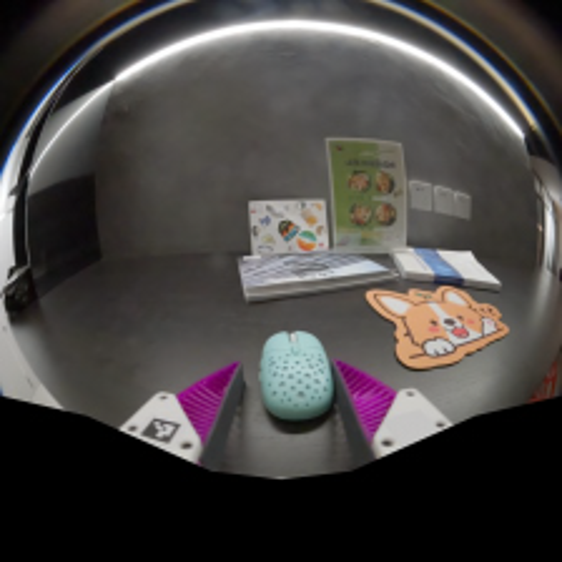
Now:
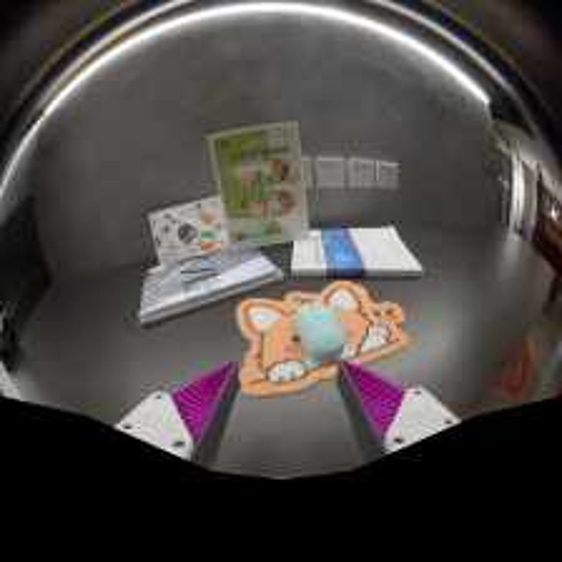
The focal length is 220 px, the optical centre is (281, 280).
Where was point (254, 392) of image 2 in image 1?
[419, 365]
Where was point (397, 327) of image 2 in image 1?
[499, 320]
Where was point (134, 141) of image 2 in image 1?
[237, 128]
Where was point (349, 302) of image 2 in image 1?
[460, 300]
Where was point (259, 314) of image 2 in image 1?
[390, 302]
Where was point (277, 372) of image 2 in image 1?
[431, 347]
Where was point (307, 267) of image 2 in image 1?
[417, 271]
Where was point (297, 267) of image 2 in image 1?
[409, 269]
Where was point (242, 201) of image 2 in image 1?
[351, 206]
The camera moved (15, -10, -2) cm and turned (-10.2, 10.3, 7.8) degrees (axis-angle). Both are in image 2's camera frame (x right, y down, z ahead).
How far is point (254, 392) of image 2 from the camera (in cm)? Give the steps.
Match in image 1: (419, 365)
Lens distortion: too large to triangulate
Depth by eye ~ 24.1 cm
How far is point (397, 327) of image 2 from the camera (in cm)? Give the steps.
Match in image 1: (499, 320)
Lens distortion: too large to triangulate
Depth by eye ~ 31.3 cm
